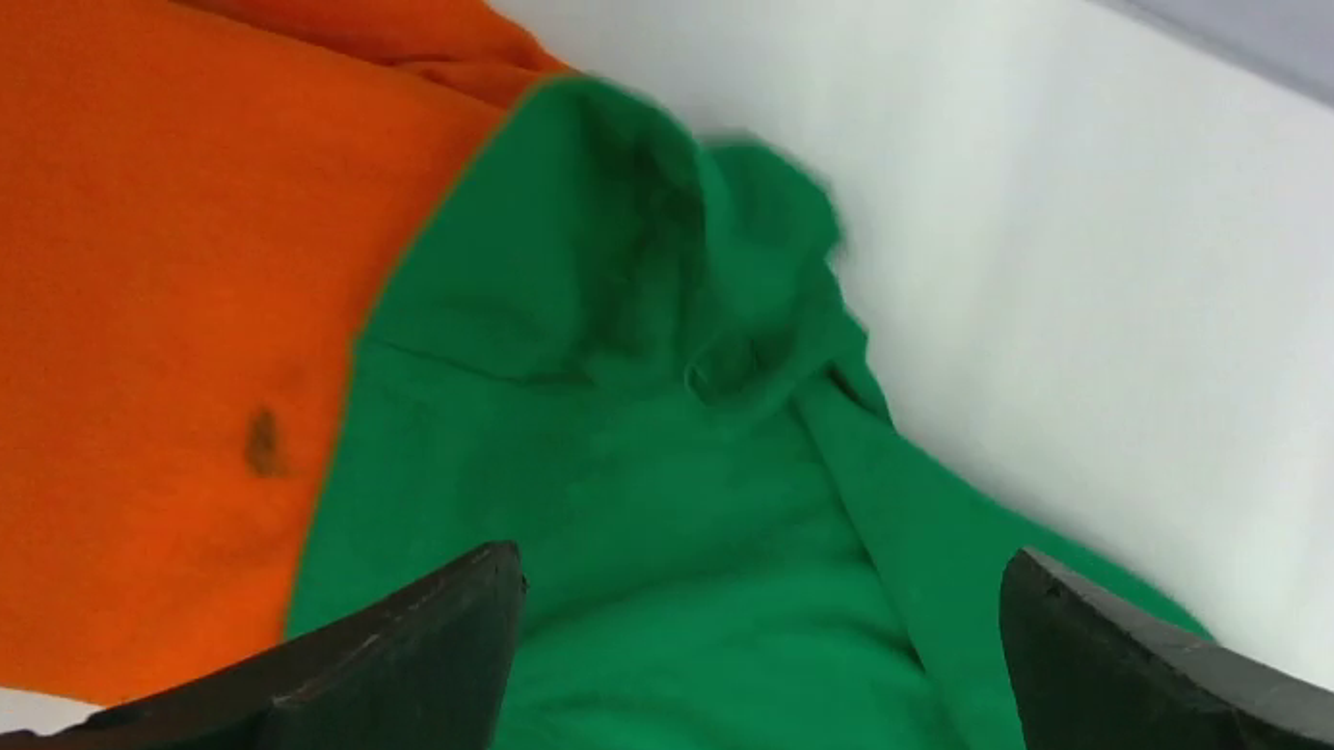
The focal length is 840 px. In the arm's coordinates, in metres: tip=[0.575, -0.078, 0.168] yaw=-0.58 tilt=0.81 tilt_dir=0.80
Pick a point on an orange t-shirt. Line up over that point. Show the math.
Orange t-shirt: pixel (114, 290)
Where the gripper would land: (676, 491)
Error right in the image: about -0.158 m
Error up in the image: about 0.062 m
Image right, in the arm's axes = (cos(yaw), sin(yaw)) = (cos(-0.58), sin(-0.58)) = (0.836, -0.548)
Image up, in the arm's axes = (-sin(yaw), cos(yaw)) = (0.548, 0.836)
Move = error right * image right + error up * image up = -0.158 * (0.836, -0.548) + 0.062 * (0.548, 0.836) = (-0.098, 0.138) m
New position = tip + move = (0.575, -0.078) + (-0.098, 0.138) = (0.477, 0.060) m
Length of the move = sqrt((-0.098)^2 + 0.138^2) = 0.169 m
Already lined up (within 0.02 m)? 0.169 >= 0.02, so no
